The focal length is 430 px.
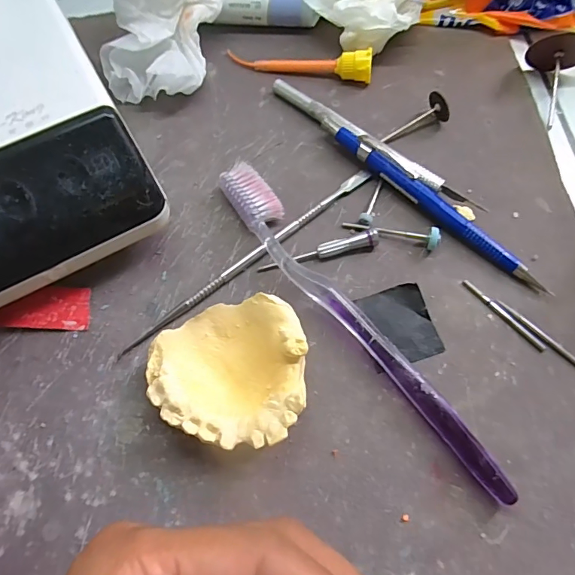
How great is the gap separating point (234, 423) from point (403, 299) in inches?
3.67

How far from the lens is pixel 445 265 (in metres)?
0.207

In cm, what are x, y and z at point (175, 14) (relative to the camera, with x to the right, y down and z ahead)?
(-6.4, -15.7, 24.9)

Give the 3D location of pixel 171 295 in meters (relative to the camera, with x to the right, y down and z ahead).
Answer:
(-0.055, 0.004, 0.205)

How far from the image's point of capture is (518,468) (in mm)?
171

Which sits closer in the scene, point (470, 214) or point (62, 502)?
point (62, 502)

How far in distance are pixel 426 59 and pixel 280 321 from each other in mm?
197

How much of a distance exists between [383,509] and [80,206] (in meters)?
0.165

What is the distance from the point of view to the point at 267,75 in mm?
262

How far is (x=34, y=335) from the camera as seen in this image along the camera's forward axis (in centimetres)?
19.9

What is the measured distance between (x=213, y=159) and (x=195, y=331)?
0.103 metres

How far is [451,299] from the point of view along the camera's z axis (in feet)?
0.654

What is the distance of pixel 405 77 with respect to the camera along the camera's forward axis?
259mm

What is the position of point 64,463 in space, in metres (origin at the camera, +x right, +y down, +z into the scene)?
(-0.091, 0.071, 0.175)

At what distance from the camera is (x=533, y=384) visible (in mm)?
182

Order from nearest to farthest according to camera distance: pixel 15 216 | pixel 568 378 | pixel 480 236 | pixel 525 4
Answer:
pixel 15 216 < pixel 568 378 < pixel 480 236 < pixel 525 4

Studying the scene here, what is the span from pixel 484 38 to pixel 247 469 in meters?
0.284

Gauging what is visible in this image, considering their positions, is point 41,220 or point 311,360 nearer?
point 41,220

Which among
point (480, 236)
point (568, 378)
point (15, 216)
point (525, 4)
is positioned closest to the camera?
point (15, 216)

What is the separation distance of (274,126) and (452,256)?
0.122 meters

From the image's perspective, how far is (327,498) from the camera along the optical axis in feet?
0.551

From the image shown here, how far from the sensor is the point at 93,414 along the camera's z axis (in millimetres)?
184
